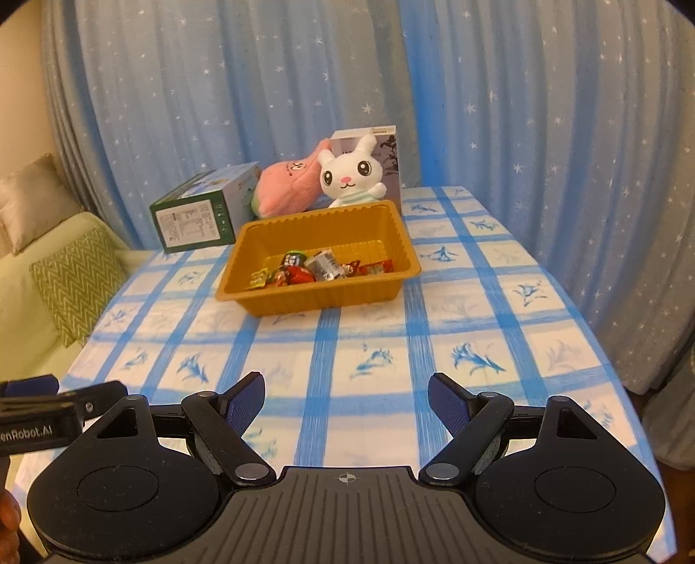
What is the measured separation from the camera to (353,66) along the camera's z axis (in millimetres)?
639

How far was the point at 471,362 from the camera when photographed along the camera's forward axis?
0.35 m

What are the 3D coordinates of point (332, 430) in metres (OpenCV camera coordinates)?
(-0.014, 0.130, 0.306)

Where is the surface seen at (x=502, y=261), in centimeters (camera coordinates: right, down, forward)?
(25.7, -6.4, 49.1)

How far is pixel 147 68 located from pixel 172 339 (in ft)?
3.49

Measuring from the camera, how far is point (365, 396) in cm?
33.5

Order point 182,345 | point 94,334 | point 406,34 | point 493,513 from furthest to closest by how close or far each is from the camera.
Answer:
point 406,34 → point 94,334 → point 182,345 → point 493,513

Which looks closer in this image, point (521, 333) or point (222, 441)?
point (222, 441)

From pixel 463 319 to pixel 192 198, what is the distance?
1.889 ft

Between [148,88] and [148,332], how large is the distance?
99.2 centimetres

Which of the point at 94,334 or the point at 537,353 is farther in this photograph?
the point at 94,334

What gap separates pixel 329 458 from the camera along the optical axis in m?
0.28

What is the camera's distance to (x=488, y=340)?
14.55 inches

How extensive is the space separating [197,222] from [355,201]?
349 millimetres

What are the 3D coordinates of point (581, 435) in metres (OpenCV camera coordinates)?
(0.063, 0.036, 0.064)

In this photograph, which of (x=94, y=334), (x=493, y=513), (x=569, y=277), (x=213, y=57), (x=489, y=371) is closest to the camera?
(x=493, y=513)

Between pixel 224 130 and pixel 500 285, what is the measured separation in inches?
35.36

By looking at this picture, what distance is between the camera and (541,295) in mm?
416

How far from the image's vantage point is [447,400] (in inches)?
4.29

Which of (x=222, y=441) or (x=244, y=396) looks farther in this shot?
(x=244, y=396)

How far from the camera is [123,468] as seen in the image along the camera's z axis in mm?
49

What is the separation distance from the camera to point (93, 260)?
1.03m

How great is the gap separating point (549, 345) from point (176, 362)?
494mm
